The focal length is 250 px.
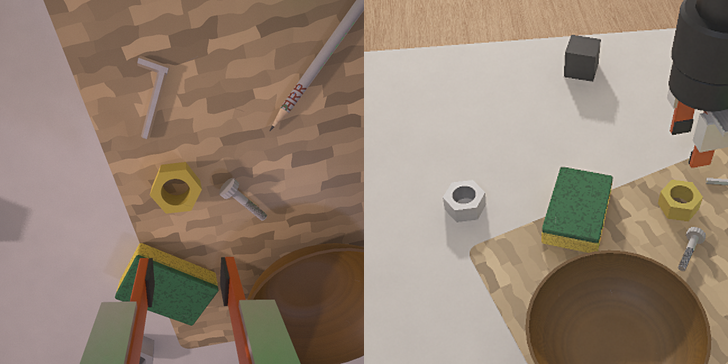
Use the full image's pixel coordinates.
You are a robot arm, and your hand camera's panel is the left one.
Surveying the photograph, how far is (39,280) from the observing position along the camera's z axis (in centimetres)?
27.7

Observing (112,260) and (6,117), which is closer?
(6,117)

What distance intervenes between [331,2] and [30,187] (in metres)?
0.284

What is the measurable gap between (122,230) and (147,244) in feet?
0.099

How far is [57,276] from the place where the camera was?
0.275m

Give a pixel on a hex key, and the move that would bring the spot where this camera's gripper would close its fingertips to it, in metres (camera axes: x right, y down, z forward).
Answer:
(156, 91), offset (-0.023, -0.120, 0.052)

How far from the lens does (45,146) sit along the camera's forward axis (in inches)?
8.62

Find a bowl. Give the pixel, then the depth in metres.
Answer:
[319, 300], 0.283 metres

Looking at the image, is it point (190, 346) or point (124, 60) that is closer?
point (124, 60)

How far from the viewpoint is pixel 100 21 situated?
182 millimetres

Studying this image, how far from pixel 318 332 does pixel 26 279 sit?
13.04 inches

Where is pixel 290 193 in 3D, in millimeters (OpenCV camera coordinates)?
(101, 11, 236)

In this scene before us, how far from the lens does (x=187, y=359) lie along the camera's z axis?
0.329 m

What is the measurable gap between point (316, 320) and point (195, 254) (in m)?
0.164

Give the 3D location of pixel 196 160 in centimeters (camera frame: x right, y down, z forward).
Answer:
(1.2, -1.9, 22.3)

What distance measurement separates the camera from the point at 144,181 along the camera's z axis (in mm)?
231

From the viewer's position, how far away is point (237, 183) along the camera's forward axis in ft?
0.714

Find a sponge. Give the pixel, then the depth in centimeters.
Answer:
(172, 285), 24.6 centimeters

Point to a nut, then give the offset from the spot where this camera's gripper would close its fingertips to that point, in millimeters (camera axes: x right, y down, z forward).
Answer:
(175,200), offset (-8, -34, 83)

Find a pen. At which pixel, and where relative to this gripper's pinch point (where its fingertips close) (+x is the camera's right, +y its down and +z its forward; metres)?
(320, 60), offset (0.099, -0.140, 0.042)

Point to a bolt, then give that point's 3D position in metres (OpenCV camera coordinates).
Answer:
[232, 191], at (0.043, 0.007, 0.214)

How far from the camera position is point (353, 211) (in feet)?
0.799
